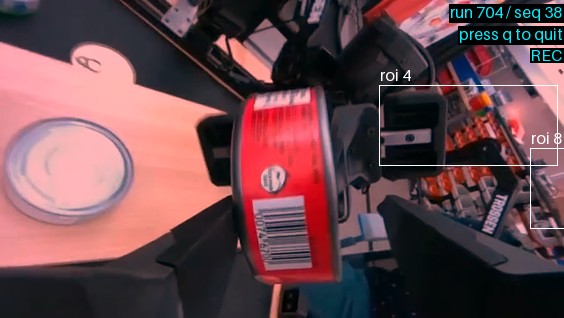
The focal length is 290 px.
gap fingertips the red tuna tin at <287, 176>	0.025 m.
